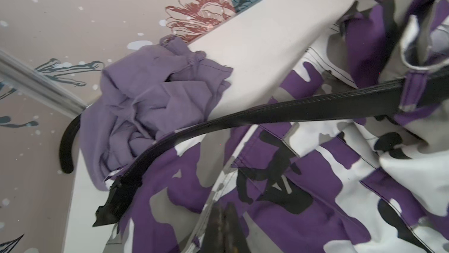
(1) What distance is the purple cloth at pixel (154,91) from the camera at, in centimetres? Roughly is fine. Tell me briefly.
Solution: Roughly 35 centimeters.
